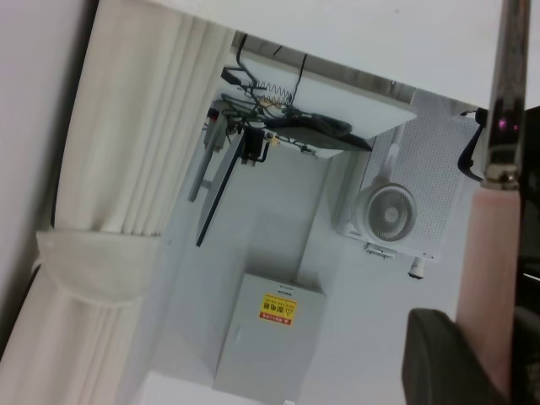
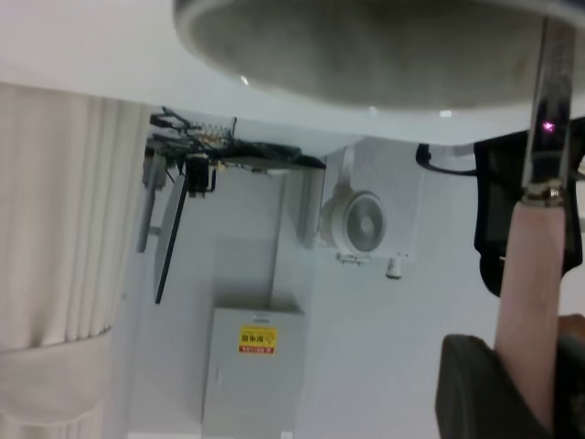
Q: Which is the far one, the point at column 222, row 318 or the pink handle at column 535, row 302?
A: The more distant is the point at column 222, row 318.
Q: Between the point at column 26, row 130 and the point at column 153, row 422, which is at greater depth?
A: Farther: the point at column 153, row 422
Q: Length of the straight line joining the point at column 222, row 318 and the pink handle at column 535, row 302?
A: Estimated: 2.9 metres.
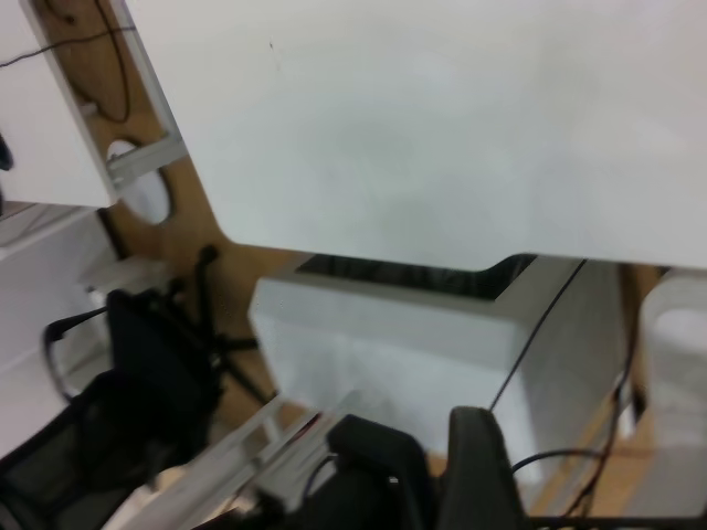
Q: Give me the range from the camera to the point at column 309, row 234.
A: Roughly 0.8 metres from the viewpoint.
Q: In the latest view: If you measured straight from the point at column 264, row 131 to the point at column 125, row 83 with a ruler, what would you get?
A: It comes to 1.5 metres.
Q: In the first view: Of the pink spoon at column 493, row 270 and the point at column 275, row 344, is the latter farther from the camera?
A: yep
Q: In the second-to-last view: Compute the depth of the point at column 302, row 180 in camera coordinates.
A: Roughly 3.1 metres.
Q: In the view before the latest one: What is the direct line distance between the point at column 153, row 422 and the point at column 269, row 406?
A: That's roughly 0.6 metres.
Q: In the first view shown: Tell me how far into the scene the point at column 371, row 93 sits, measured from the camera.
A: 1.2 metres from the camera.
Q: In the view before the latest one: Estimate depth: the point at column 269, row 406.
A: 3.1 metres from the camera.
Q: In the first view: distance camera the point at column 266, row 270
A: Somewhere near 3.0 metres.
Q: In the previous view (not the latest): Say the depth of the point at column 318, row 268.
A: 3.1 metres from the camera.
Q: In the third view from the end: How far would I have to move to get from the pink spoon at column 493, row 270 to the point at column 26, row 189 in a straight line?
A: I get 0.7 metres.
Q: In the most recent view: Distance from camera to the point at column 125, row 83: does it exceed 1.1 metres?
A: yep
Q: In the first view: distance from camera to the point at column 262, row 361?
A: 3.0 metres from the camera.
